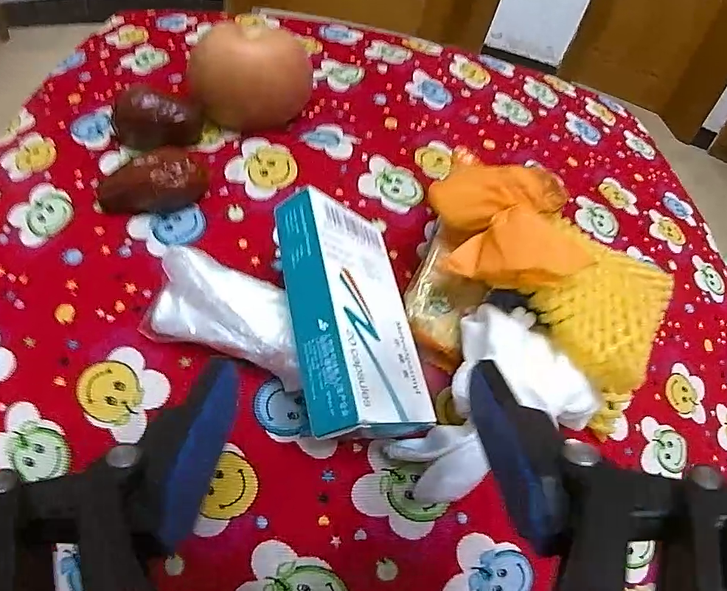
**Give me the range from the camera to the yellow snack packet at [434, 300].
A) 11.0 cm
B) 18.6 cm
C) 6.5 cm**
B) 18.6 cm

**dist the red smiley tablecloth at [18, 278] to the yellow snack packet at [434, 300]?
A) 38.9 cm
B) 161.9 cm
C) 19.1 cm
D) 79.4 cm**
C) 19.1 cm

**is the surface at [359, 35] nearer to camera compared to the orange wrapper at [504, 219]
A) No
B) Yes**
A) No

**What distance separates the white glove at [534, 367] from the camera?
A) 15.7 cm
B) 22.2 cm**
A) 15.7 cm

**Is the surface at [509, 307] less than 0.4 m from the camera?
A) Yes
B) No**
A) Yes

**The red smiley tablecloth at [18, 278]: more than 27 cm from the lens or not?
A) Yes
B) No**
B) No

